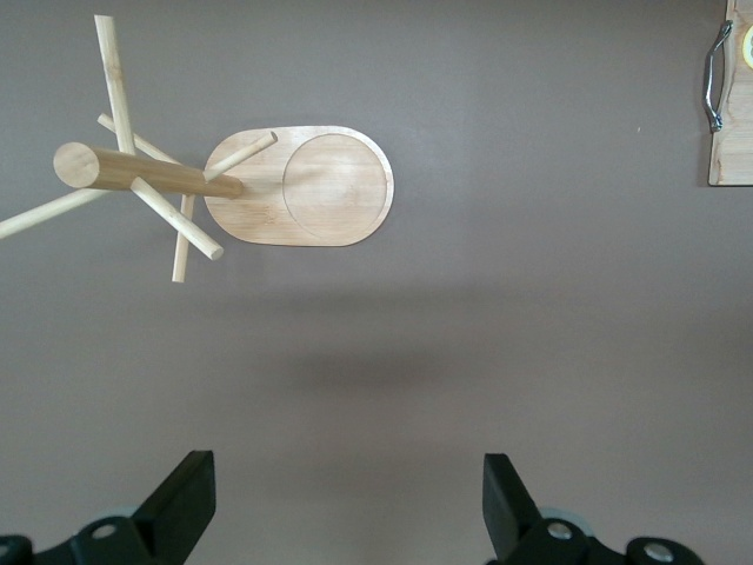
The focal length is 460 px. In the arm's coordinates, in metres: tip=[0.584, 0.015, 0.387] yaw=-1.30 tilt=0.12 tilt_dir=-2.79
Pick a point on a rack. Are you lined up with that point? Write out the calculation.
Rack: pixel (299, 186)
Spot straight below the gripper: (368, 273)
Gap right in the image ≈ -0.077 m
Gap up in the image ≈ 0.103 m
Image right, in the arm's axes = (cos(yaw), sin(yaw)) = (cos(-1.30), sin(-1.30)) = (0.267, -0.964)
Image up, in the arm's axes = (-sin(yaw), cos(yaw)) = (0.964, 0.267)
Move = gap right · image right + gap up · image up = -0.077 · (0.267, -0.964) + 0.103 · (0.964, 0.267) = (0.079, 0.102) m
Goal = tip + move = (0.584, 0.015) + (0.079, 0.102) = (0.663, 0.117) m
Distance to move = √(0.079² + 0.102²) = 0.129 m
Lined up (within 0.02 m)? 0.129 ≥ 0.02, so no
